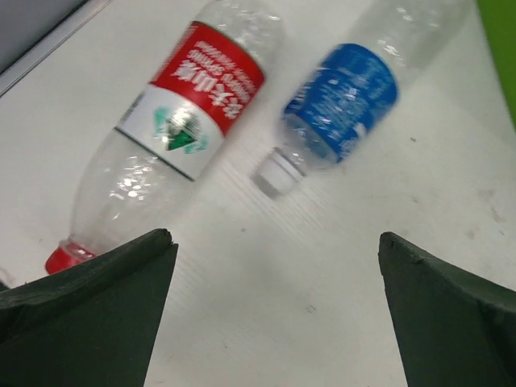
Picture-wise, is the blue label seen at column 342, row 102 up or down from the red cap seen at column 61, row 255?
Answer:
Up
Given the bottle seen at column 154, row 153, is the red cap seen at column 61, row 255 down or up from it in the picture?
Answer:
Down
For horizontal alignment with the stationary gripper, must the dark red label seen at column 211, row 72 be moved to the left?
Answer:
No
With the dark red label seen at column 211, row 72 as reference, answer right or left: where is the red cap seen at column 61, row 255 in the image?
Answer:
Left
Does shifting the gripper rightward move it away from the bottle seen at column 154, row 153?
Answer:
Yes
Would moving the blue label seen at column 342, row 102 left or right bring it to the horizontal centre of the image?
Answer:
Left
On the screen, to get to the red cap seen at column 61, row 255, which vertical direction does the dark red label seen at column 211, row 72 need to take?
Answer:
Down
